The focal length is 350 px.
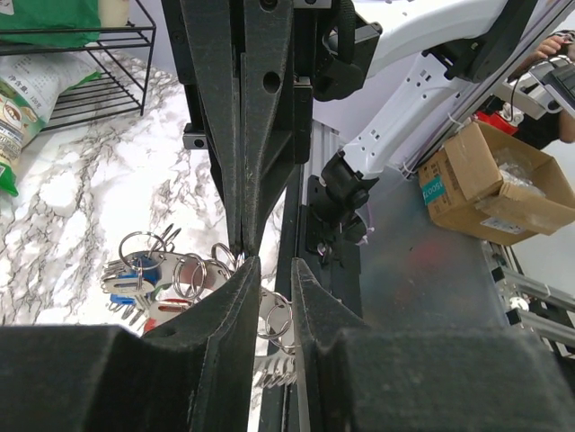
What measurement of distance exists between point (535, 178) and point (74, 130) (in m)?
1.02

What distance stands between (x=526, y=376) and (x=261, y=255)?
0.55 meters

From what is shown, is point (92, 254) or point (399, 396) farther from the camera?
point (92, 254)

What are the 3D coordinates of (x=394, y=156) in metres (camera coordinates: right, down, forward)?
(0.275, -0.168, 0.922)

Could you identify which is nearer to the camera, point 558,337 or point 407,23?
point 407,23

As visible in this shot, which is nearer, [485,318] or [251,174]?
[251,174]

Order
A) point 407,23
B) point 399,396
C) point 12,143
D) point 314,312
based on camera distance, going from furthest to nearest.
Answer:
point 12,143, point 407,23, point 314,312, point 399,396

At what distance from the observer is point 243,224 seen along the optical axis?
6.22 inches

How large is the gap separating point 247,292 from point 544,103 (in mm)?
950

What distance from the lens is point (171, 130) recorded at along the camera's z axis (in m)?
0.66

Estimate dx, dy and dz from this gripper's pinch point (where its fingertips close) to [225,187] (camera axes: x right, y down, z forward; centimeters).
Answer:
(-2.3, -3.3, 1.0)

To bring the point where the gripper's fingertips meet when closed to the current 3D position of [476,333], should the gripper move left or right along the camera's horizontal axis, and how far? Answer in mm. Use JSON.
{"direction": "right", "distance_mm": 24}

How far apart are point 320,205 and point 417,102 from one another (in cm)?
25.6

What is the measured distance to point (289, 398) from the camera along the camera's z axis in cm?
45.9

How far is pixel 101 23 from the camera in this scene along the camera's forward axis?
0.50m

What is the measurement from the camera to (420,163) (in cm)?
91.0

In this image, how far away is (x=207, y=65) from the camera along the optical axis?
0.514 feet

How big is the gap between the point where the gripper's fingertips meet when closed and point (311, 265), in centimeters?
46.6

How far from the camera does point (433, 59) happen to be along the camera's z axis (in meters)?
0.46

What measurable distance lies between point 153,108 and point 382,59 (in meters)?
0.49

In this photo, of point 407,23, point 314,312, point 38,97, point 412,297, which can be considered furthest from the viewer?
point 412,297

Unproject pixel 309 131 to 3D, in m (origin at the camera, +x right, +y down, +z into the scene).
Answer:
(0.012, -0.052, 0.208)

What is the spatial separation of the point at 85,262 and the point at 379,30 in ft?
1.40

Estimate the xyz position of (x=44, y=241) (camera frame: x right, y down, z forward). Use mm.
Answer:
(-309, 27, 438)

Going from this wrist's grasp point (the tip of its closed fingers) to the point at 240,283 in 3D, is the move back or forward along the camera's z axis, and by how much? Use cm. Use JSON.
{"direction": "back", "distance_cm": 3.9}

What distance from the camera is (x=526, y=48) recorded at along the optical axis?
2.213ft

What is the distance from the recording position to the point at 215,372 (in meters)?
0.06
